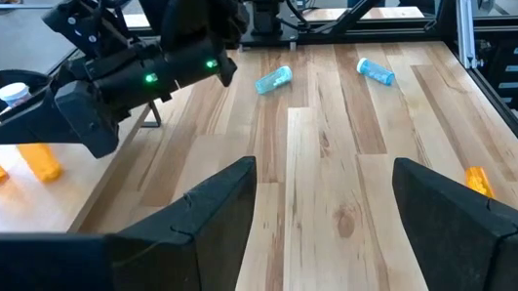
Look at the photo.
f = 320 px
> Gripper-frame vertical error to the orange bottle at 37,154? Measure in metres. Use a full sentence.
In the tool frame, the vertical correction needed to align with the orange bottle at 37,154 is 0.091 m down.
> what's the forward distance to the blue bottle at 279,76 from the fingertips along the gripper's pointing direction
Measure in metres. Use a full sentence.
The forward distance from the fingertips along the approach axis to the blue bottle at 279,76 is 0.417 m.
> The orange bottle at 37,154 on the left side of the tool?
yes
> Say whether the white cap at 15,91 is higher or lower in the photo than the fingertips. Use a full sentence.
In the photo, the white cap at 15,91 appears higher than the fingertips.
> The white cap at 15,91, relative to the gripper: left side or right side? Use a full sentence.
To grasp the white cap at 15,91, the jaws have to slide left.
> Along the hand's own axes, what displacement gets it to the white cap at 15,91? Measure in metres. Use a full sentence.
The TCP reaches the white cap at 15,91 after a tool-frame translation of 0.339 m left, 0.038 m down and 0.248 m forward.
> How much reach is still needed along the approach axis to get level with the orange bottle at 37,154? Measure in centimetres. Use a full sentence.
The along-axis distance from the fingertips to the orange bottle at 37,154 works out to 19.3 cm.
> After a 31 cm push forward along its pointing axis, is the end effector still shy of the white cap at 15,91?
no
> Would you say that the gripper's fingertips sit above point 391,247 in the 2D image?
Yes.
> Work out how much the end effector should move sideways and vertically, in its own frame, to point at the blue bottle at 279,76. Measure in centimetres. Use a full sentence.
The in-plane displacement from the gripper axis to the blue bottle at 279,76 amounts to 5.0 cm left and 5.9 cm down.
